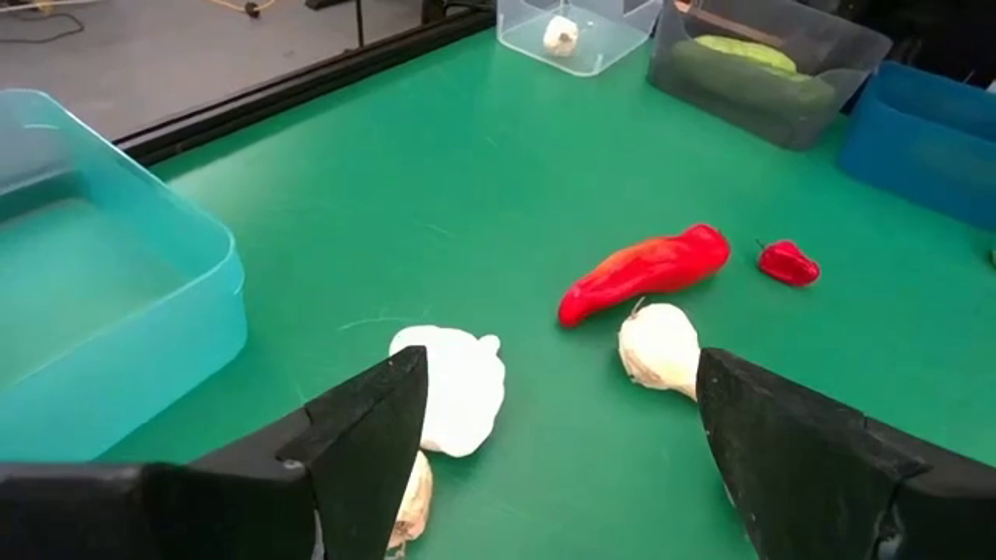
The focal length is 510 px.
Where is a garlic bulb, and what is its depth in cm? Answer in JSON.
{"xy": [659, 336], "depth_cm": 26.2}
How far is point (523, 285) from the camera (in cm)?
31.2
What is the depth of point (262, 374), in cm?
24.9
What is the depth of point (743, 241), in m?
0.37
